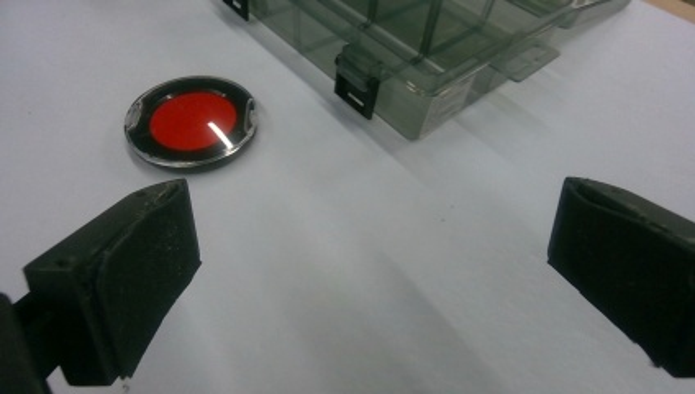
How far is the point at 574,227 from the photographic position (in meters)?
0.076

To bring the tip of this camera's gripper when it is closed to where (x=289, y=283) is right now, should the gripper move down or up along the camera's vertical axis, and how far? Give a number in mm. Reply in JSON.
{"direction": "down", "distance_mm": 26}

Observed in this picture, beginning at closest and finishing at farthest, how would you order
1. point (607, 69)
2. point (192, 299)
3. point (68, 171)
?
point (192, 299)
point (68, 171)
point (607, 69)

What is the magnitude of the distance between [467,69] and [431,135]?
1.52 inches

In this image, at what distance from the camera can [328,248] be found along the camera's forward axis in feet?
0.479

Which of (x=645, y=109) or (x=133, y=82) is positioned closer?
(x=133, y=82)

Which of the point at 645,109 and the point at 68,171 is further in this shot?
the point at 645,109

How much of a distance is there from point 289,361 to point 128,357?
0.067m

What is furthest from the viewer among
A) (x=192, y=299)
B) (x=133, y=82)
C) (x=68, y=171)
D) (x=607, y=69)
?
(x=607, y=69)

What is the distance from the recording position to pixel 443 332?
130 mm

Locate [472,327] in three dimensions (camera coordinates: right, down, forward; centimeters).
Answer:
(4.7, 4.8, 13.2)

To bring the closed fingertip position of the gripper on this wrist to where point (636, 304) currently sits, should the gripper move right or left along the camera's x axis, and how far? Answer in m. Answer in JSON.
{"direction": "right", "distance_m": 0.046}

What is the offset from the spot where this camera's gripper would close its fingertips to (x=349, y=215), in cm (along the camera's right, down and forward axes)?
(-0.7, 0.2, 4.3)

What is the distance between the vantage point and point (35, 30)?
0.217 metres

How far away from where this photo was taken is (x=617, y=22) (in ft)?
0.921

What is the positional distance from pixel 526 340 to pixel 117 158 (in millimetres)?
189

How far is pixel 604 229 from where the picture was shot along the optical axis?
70mm

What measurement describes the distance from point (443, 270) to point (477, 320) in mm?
23

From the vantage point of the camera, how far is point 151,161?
157mm

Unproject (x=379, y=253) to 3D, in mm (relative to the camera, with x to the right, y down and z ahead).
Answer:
(13, 23, 146)

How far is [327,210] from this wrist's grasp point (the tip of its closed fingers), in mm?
47

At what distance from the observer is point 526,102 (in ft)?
0.696

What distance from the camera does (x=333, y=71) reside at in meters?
0.201

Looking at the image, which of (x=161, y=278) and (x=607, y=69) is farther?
(x=607, y=69)

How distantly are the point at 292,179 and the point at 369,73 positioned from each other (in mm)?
62

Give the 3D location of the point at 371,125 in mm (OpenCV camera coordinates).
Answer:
(13, -38, 189)

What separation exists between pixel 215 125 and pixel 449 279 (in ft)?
0.418
